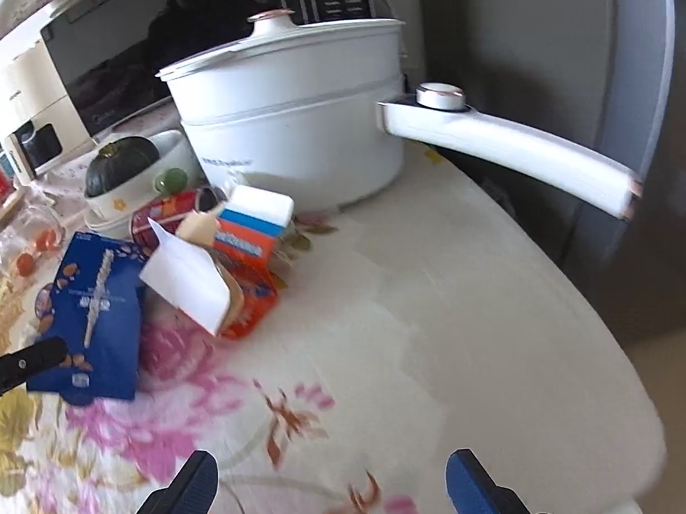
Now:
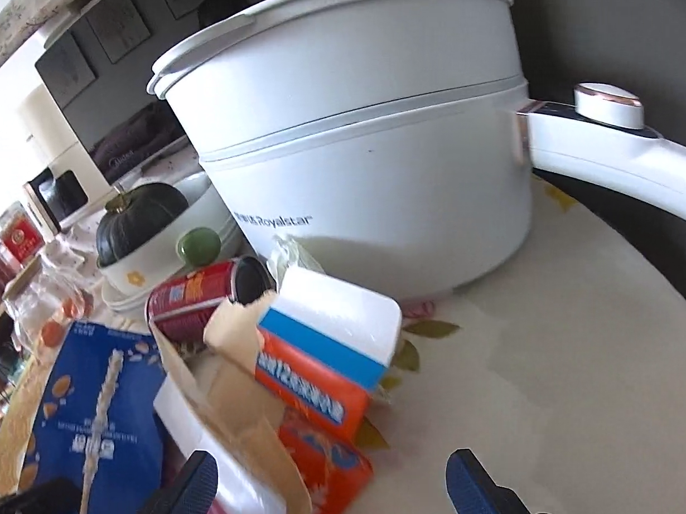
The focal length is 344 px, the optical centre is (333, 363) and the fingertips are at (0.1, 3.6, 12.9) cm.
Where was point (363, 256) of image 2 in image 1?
[281, 184]
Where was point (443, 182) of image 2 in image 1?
[331, 142]
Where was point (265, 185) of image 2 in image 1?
[225, 142]
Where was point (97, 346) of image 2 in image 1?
[94, 246]
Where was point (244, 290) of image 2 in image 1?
[204, 205]
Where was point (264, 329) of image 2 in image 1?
[221, 219]
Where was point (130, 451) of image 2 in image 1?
[121, 307]
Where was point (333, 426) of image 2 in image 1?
[256, 260]
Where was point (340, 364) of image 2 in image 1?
[262, 229]
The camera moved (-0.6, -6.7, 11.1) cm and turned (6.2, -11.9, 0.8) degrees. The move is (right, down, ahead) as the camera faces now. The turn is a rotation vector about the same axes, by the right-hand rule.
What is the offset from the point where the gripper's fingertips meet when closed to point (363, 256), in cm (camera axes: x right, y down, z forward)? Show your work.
In image 1: (281, 184)
Lens distortion: too large to triangulate
Depth ≈ 16.6 cm
Right of the camera ≈ 1.5 cm
Down from the camera ≈ -5.4 cm
Offset = (right, down, depth) − fingertips = (1.5, -5.4, 16.6) − (0.1, 3.6, 12.9) = (1.4, -9.0, 3.7) cm
Between the fingers? no
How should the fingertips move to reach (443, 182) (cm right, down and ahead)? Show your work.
In image 1: (331, 142)
Lens distortion: too large to triangulate
Depth ≈ 13.3 cm
Right of the camera ≈ 5.0 cm
Down from the camera ≈ -8.1 cm
Offset = (right, down, depth) − fingertips = (5.0, -8.1, 13.3) − (0.1, 3.6, 12.9) = (4.9, -11.7, 0.4) cm
Between the fingers? no
